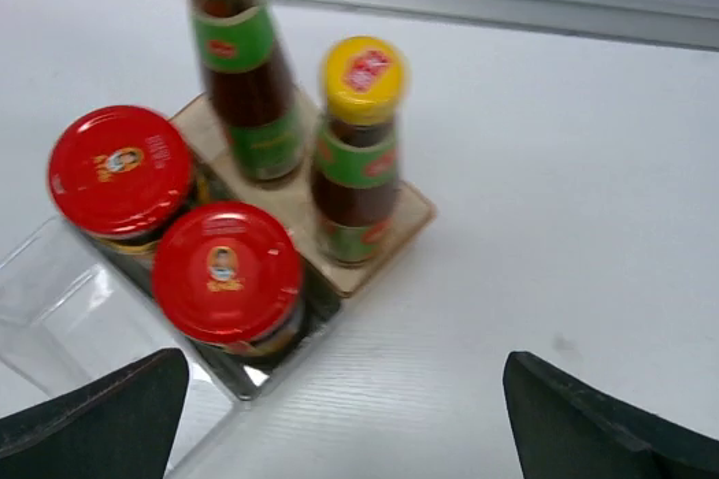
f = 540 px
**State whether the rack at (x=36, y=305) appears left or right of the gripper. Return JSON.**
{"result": "left"}

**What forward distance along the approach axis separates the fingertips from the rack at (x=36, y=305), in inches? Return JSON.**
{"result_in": 5.5}

